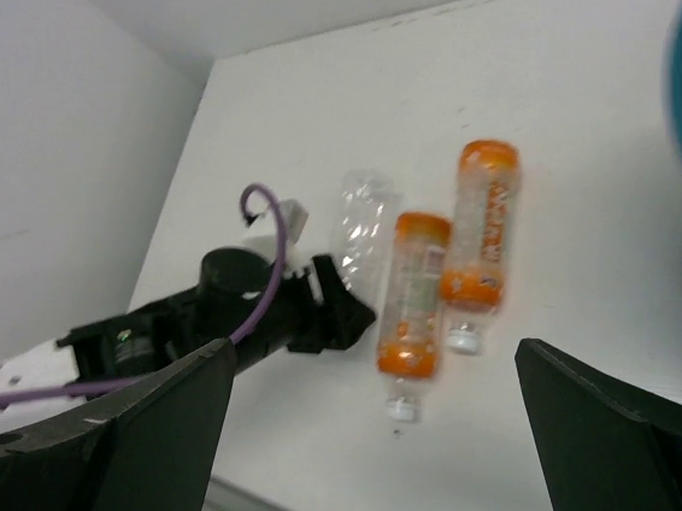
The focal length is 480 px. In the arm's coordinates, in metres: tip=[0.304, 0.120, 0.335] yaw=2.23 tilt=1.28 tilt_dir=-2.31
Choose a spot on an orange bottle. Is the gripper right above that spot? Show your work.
Orange bottle: pixel (407, 350)
Where the gripper would land: (569, 426)
Offset right in the picture ≈ -0.130 m
Offset up in the picture ≈ 0.074 m
Picture right, in the arm's axes = (cos(yaw), sin(yaw)) = (cos(2.23), sin(2.23)) = (-0.612, 0.790)
Picture up, in the arm's axes = (-sin(yaw), cos(yaw)) = (-0.790, -0.612)
Move = offset right × picture right + offset up × picture up = -0.130 × (-0.612, 0.790) + 0.074 × (-0.790, -0.612) = (0.021, -0.148) m
Target = tip + move = (0.304, 0.120) + (0.021, -0.148) = (0.325, -0.028) m
Length of the move = √(0.021² + (-0.148)²) = 0.149 m
Lined up (within 0.02 m)? 0.149 ≥ 0.02, so no
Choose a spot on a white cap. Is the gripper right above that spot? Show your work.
White cap: pixel (462, 340)
Where the gripper would land: (569, 426)
Offset right in the picture ≈ -0.079 m
Offset up in the picture ≈ 0.080 m
Picture right, in the arm's axes = (cos(yaw), sin(yaw)) = (cos(2.23), sin(2.23)) = (-0.612, 0.790)
Picture up, in the arm's axes = (-sin(yaw), cos(yaw)) = (-0.790, -0.612)
Move = offset right × picture right + offset up × picture up = -0.079 × (-0.612, 0.790) + 0.080 × (-0.790, -0.612) = (-0.015, -0.111) m
Target = tip + move = (0.304, 0.120) + (-0.015, -0.111) = (0.289, 0.009) m
Length of the move = √((-0.015)² + (-0.111)²) = 0.112 m
Lined up (within 0.02 m)? 0.112 ≥ 0.02, so no
